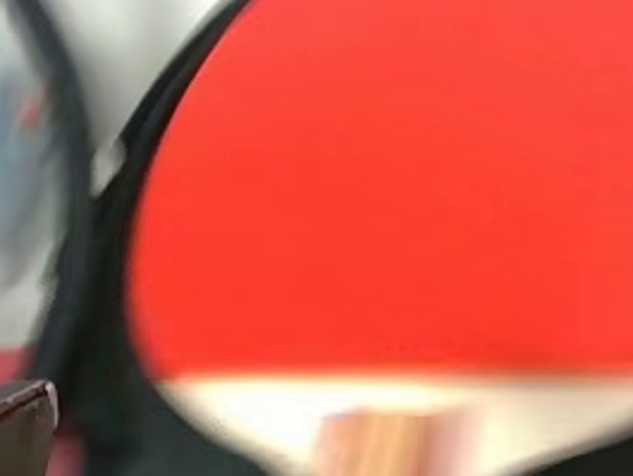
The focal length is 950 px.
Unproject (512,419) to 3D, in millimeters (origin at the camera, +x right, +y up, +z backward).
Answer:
(39, -36, -189)

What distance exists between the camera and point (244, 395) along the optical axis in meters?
0.214

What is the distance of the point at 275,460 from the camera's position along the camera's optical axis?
0.203m

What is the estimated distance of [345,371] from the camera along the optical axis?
0.208 m

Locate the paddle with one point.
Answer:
(457, 156)

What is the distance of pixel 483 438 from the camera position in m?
0.189

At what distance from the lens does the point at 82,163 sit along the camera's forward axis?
9.78 inches

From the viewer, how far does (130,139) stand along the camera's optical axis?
26.5 cm

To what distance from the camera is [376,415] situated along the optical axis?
200 millimetres

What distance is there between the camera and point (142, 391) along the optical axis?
22.3 cm

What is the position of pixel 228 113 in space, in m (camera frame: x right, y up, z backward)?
(-0.024, 0.033, -0.255)
